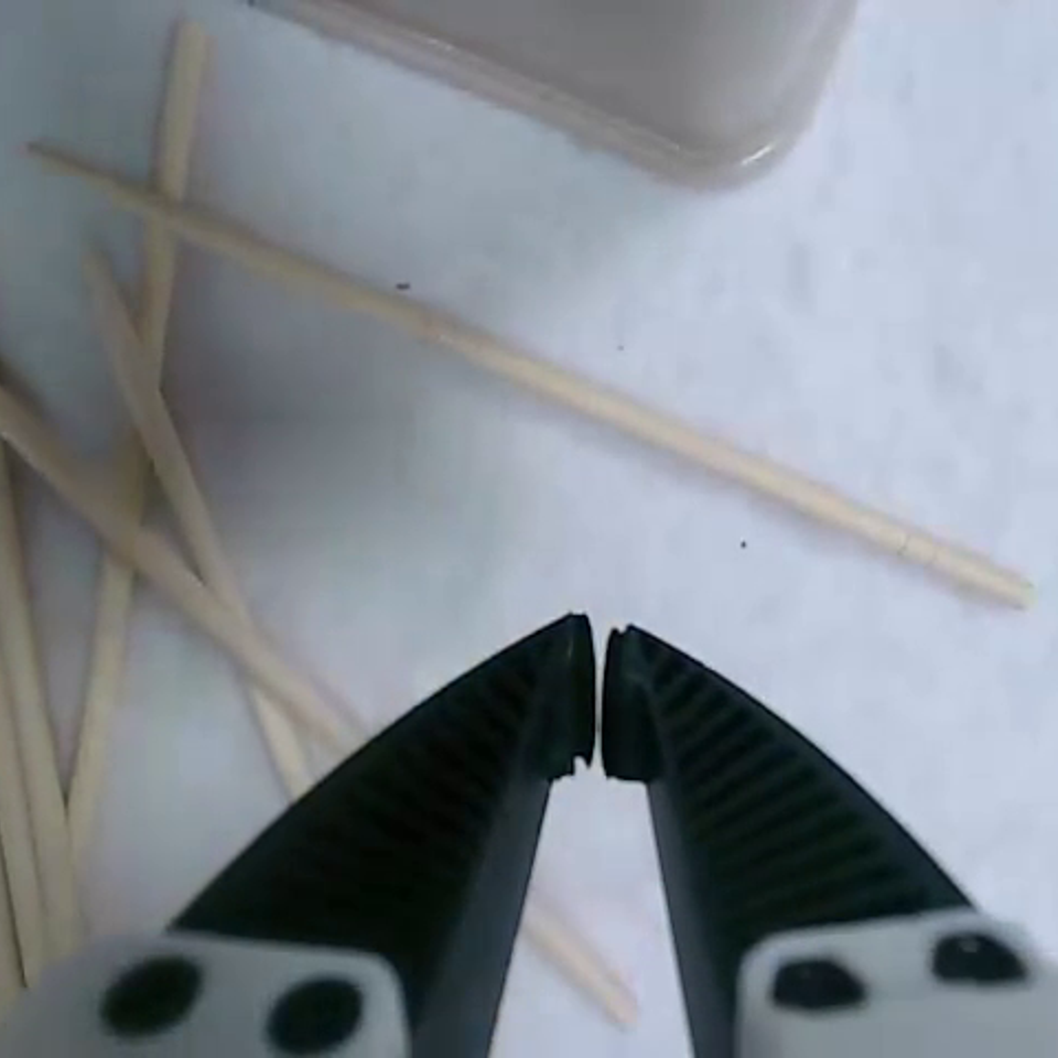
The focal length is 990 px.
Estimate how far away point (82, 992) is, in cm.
7.1
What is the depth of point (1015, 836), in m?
0.183
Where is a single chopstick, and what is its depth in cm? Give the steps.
Position in the image: (532, 375)
Edges: (32, 150), (1034, 599)
Apparent span = sqrt((1034 - 32)^2 + (599 - 150)^2) = 1098 px
Actual span ≈ 20.0 cm
Distance from the camera = focal length * actual span / apparent span = 990 * 20.0 / 1098 = 18.0 cm
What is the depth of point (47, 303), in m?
0.184
